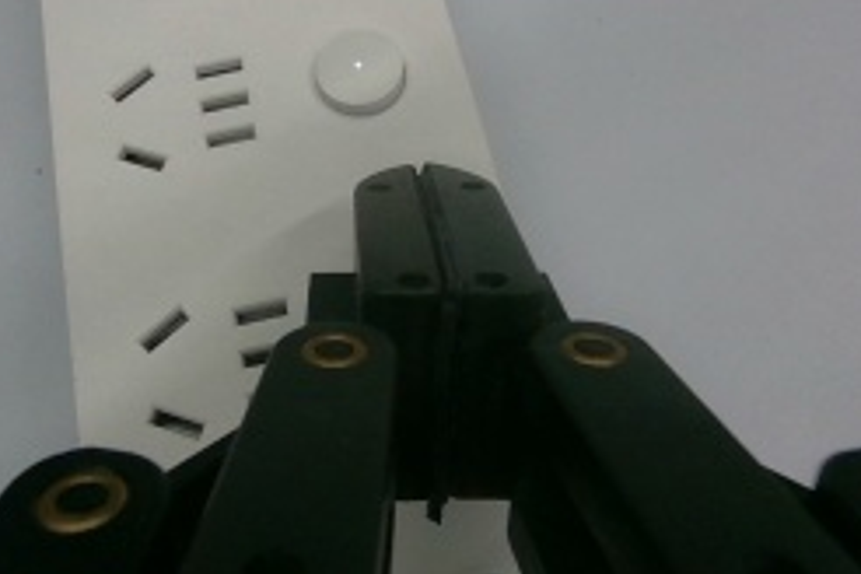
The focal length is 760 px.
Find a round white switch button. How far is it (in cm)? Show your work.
Pixel: (358, 68)
Endpoints: (313, 73), (404, 73)
Apparent size = 404 - 313 = 91 px
True size ≈ 1.5 cm
Depth = focal length * true size / apparent size = 760 * 1.5 / 91 = 12.5 cm
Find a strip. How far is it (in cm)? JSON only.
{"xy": [201, 148], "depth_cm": 12.0}
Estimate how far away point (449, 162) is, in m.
0.117
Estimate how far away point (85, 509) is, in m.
0.060
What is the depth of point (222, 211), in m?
0.116
